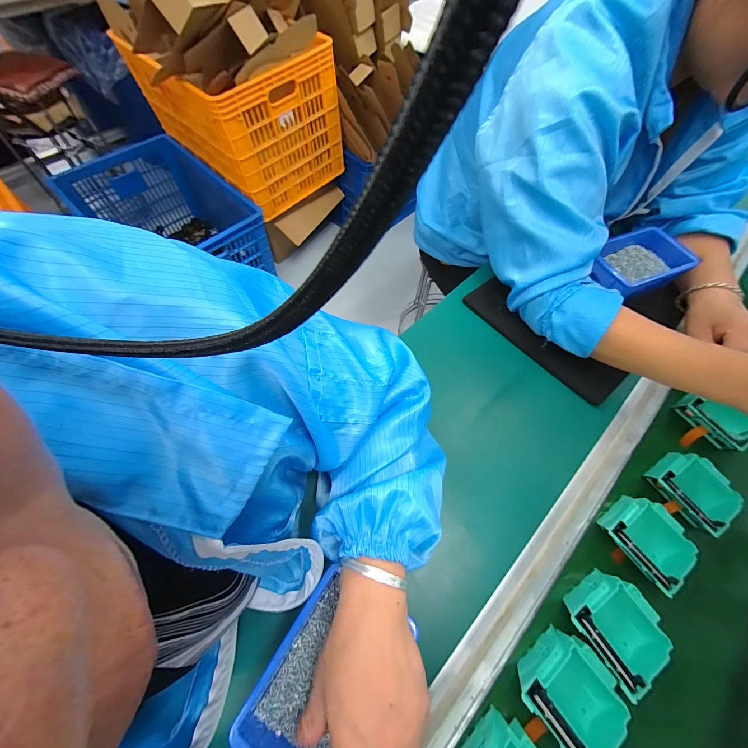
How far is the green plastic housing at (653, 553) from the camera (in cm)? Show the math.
Edges: (614, 502), (686, 578)
Real span: about 11.7 cm
Span in pixels = sqrt((686 - 614)^2 + (578 - 502)^2) = 105 px
Focal length: about 310 px
Depth = focal length * real span / span in pixels = 310 * 11.7 / 105 = 34.5 cm
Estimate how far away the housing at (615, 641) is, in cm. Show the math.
Edges: (585, 576), (658, 676)
Real span: about 12.3 cm
Span in pixels = sqrt((658 - 585)^2 + (676 - 576)^2) = 124 px
Depth = focal length * real span / span in pixels = 310 * 12.3 / 124 = 30.8 cm
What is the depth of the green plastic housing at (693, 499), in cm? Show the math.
Edges: (662, 457), (731, 524)
Real span: about 11.5 cm
Span in pixels = sqrt((731 - 662)^2 + (524 - 457)^2) = 96 px
Depth = focal length * real span / span in pixels = 310 * 11.5 / 96 = 37.1 cm
